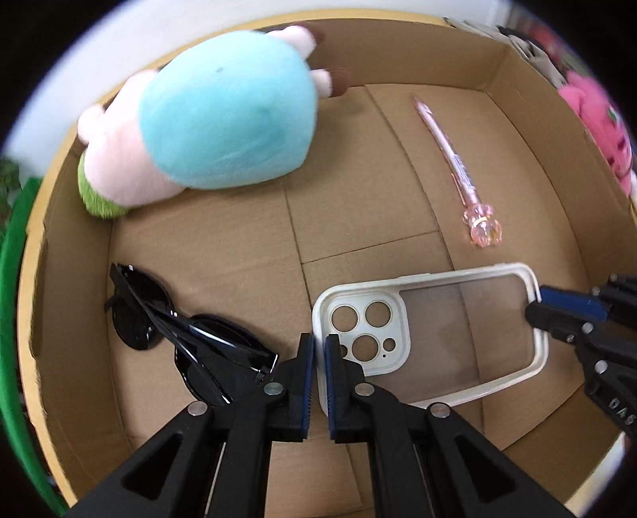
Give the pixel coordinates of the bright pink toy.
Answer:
(593, 120)

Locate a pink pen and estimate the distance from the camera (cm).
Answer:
(450, 148), 15.3 cm

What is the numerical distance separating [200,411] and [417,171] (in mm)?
190

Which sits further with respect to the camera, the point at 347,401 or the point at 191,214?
the point at 191,214

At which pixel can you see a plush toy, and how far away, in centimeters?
(223,120), 9.9 centimeters

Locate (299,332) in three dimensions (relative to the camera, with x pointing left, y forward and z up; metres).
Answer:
(0.012, 0.137, -0.032)

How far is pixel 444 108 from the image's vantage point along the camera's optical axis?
17.9cm

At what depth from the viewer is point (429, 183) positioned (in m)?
0.16

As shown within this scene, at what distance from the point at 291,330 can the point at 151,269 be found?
0.383 ft

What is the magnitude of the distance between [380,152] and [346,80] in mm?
69

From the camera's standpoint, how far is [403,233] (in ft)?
0.49

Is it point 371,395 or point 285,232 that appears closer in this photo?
point 371,395

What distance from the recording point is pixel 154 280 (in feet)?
0.44

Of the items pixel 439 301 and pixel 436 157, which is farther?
pixel 436 157

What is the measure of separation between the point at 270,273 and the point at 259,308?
0.02m

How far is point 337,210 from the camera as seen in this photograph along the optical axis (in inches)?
6.08

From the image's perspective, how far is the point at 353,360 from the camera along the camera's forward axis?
12.9cm

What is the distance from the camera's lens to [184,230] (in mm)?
158

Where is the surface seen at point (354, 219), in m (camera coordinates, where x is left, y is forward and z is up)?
(-0.022, 0.152, 0.036)

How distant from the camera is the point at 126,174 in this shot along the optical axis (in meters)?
0.12
